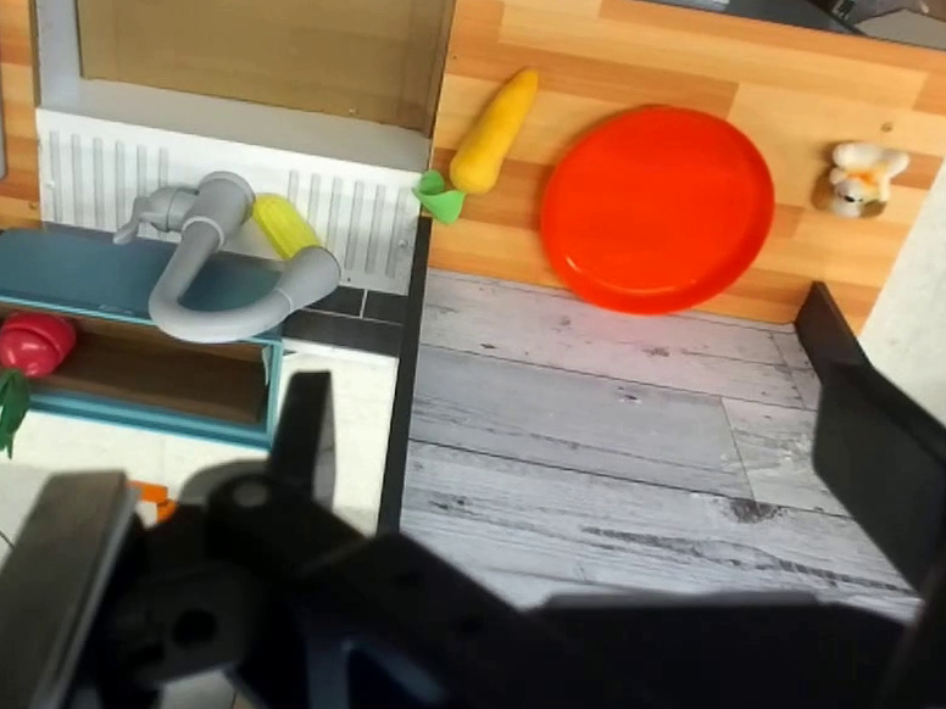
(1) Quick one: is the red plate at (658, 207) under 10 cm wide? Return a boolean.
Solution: False
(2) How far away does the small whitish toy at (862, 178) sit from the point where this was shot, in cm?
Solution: 68.9 cm
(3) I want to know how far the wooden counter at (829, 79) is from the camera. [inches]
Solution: 26.2 in
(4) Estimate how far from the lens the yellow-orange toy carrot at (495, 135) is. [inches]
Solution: 26.2 in
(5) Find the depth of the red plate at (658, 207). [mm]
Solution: 717 mm
